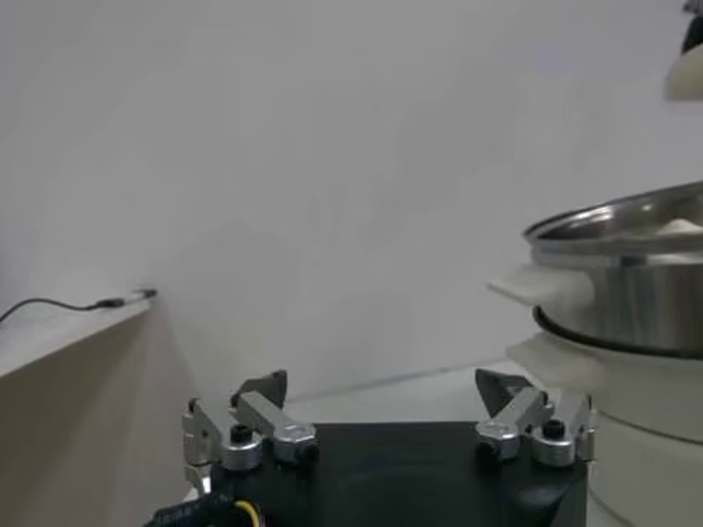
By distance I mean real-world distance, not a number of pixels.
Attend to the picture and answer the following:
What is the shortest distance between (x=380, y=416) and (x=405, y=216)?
27.8 cm

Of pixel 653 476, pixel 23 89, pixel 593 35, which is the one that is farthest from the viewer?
pixel 23 89

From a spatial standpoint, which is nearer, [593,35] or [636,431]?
[636,431]

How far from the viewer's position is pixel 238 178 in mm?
689

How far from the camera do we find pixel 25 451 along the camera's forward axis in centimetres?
77.0

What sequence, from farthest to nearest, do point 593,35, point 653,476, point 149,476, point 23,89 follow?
point 149,476, point 23,89, point 593,35, point 653,476

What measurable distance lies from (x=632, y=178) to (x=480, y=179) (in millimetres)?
212

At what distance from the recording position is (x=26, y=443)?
2.518 ft

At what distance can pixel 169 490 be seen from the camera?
2.508 feet

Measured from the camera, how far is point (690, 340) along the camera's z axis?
257 mm

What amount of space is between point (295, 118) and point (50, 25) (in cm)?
37.5

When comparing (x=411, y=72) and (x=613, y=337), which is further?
(x=411, y=72)

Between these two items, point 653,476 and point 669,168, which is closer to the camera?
point 653,476

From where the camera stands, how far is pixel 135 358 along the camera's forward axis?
2.416 ft

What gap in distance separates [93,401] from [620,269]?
0.77m

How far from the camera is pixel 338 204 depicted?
2.247 ft

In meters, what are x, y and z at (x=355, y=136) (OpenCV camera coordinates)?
(0.006, -0.180, 0.671)

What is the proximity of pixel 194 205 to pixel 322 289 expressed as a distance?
0.23m

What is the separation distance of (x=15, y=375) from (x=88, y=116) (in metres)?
0.43

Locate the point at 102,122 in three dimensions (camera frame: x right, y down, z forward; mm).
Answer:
(-364, -206, 690)

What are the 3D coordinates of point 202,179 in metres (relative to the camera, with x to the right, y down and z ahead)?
(-0.218, -0.122, 0.692)

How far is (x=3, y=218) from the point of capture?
72.0 cm

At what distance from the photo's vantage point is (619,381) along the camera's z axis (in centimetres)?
30.0
